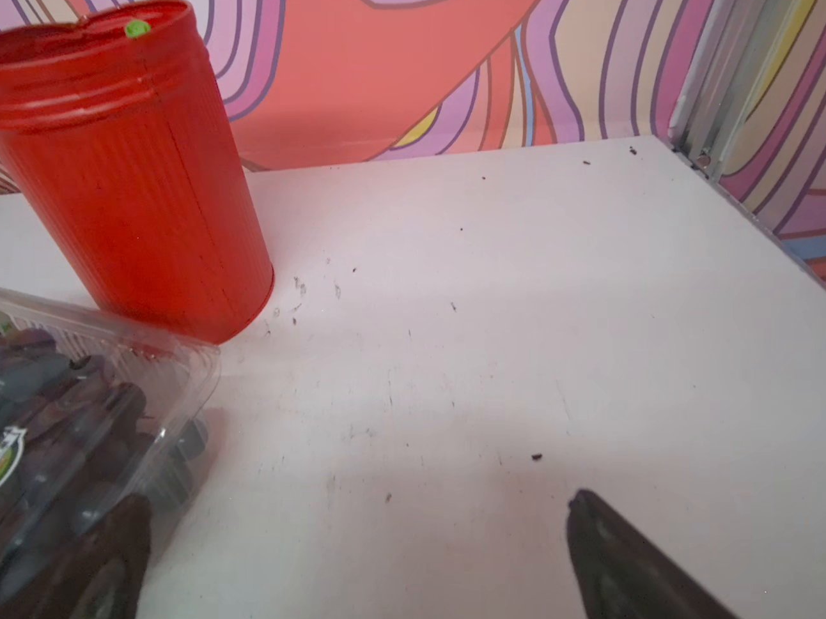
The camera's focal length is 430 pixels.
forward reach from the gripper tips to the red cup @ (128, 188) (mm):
131
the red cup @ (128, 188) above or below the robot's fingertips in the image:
above
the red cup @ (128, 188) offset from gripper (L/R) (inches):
left: 4.3
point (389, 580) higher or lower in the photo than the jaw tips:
lower
